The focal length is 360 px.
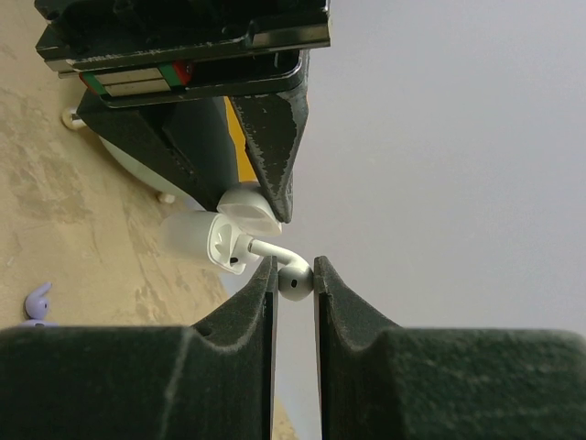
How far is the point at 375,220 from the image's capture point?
576 millimetres

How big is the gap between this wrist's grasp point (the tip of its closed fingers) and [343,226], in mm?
441

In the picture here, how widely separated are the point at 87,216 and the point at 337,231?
35.7cm

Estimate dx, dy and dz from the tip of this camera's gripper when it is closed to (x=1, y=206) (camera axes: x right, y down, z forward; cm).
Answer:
(-23.1, -3.0, 12.7)

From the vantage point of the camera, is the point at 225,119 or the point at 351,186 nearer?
the point at 225,119

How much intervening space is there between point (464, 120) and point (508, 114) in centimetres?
6.4

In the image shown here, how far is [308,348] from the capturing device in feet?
1.97

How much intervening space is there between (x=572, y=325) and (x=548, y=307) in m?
0.04

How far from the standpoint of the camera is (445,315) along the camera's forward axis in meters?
0.57

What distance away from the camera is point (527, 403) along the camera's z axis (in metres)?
0.03

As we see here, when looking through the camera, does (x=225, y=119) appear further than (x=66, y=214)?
No

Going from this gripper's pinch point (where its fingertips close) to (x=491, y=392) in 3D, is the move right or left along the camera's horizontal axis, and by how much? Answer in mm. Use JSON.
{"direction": "right", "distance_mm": 18}

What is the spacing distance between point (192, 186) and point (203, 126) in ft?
0.08

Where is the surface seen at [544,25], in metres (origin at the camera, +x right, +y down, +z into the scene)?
(0.363, -0.295, 0.526)

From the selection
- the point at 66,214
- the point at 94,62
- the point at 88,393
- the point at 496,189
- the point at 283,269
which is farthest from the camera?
the point at 496,189

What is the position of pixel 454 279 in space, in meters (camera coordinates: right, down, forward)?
(0.245, 0.085, 0.563)

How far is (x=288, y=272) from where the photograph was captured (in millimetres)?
140

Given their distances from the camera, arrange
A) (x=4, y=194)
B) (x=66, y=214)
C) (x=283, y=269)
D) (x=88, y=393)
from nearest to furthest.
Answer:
(x=88, y=393), (x=283, y=269), (x=4, y=194), (x=66, y=214)

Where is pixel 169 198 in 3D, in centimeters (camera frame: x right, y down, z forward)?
(-18.4, -3.8, 51.1)

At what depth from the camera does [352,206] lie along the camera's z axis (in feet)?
1.90

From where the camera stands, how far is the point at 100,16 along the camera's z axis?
93 mm

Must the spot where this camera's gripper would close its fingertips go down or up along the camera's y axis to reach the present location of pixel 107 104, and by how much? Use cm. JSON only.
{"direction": "up", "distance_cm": 5.1}

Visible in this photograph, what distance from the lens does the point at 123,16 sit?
0.286 feet

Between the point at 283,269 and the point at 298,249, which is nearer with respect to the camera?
the point at 283,269

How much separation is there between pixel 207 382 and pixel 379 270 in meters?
0.56

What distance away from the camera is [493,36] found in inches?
21.14

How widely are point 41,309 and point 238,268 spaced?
0.614 feet
